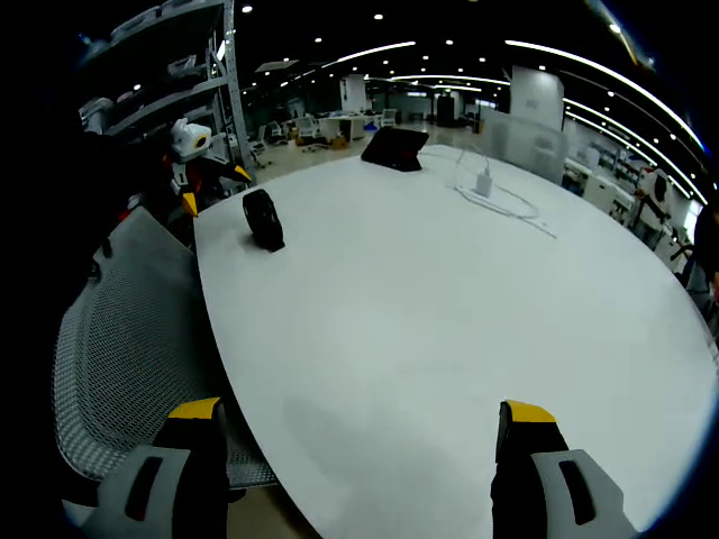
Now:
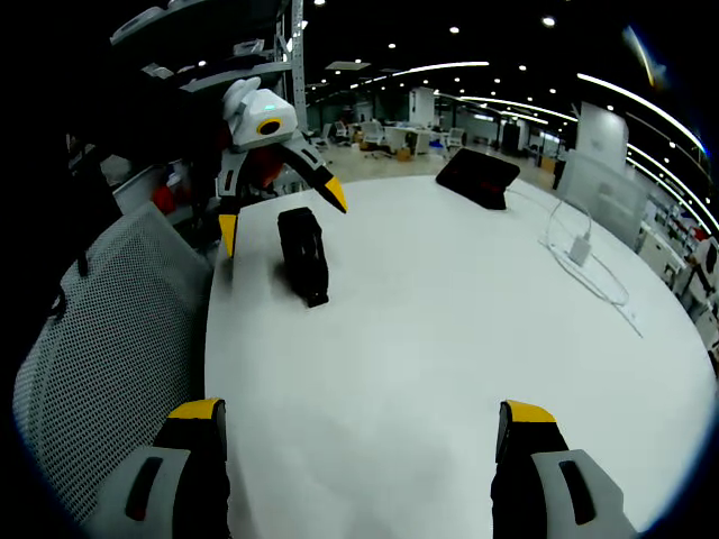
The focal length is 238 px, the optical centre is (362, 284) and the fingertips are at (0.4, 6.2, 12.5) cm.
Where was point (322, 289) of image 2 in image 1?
[279, 239]
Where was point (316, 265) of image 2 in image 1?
[274, 226]
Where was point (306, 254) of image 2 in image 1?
[266, 216]
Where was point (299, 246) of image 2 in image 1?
[261, 211]
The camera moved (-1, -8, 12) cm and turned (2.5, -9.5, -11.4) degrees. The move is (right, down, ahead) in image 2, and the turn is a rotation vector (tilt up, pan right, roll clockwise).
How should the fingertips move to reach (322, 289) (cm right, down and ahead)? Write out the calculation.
Same point in image 1: (279, 239)
Lens distortion: too large to triangulate
Estimated depth ≈ 25.8 cm
Right of the camera = (x − centre x) × depth / focal length = (322 − 362) × 25.8 / 238 = -4.3 cm
Down from the camera = (y − centre y) × depth / focal length = (289 − 284) × 25.8 / 238 = 0.5 cm
Offset = (right, down, depth) − fingertips = (-4.3, 0.5, 25.8) − (0.4, 6.2, 12.5) = (-4.7, -5.7, 13.3) cm
Would the fingertips close on that exact spot? no
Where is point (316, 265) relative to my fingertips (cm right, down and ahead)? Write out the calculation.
Same point in image 1: (274, 226)
Lens distortion: too large to triangulate
Estimated depth ≈ 25.0 cm
Right of the camera = (x − centre x) × depth / focal length = (316 − 362) × 25.0 / 238 = -4.8 cm
Down from the camera = (y − centre y) × depth / focal length = (265 − 284) × 25.0 / 238 = -2.0 cm
Offset = (right, down, depth) − fingertips = (-4.8, -2.0, 25.0) − (0.4, 6.2, 12.5) = (-5.2, -8.2, 12.5) cm
Would the fingertips close on that exact spot? no
